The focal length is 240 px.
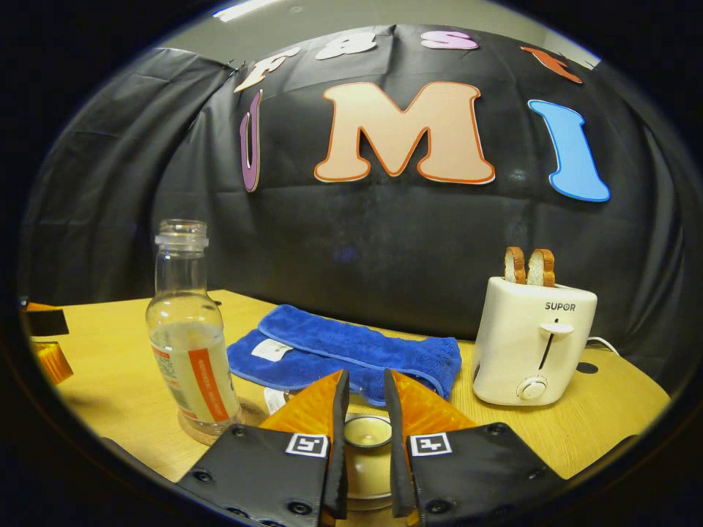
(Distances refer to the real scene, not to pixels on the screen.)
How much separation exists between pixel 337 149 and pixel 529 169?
0.41 metres

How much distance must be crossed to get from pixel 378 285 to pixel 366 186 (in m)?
0.24

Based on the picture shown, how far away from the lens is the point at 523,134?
31.3cm

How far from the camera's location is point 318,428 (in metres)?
0.07

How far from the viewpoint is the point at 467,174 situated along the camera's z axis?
0.38m

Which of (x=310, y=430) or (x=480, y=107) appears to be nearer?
(x=310, y=430)

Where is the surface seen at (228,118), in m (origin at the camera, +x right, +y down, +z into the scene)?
(-0.484, -0.627, 0.631)

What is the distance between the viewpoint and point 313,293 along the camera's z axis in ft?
1.82

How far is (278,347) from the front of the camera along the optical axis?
12.75 inches

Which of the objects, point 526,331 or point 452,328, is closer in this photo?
point 526,331

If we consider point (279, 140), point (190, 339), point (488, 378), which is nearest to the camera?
point (190, 339)

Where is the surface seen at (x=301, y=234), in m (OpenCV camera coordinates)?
(-0.119, -0.078, 0.537)

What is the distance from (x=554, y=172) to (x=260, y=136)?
2.464 feet

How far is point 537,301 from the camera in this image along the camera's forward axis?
0.574ft

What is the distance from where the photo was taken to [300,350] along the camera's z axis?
32.2cm

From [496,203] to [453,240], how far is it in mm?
121

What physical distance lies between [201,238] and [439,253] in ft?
1.30

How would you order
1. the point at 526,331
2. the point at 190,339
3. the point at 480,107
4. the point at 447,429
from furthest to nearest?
the point at 480,107 > the point at 526,331 > the point at 190,339 > the point at 447,429

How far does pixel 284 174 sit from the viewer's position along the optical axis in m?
0.53

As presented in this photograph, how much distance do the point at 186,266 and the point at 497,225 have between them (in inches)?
18.26

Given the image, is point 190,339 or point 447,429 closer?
point 447,429

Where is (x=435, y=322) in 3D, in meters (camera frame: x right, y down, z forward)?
(0.174, 0.140, 0.447)

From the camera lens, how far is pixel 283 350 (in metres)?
0.31
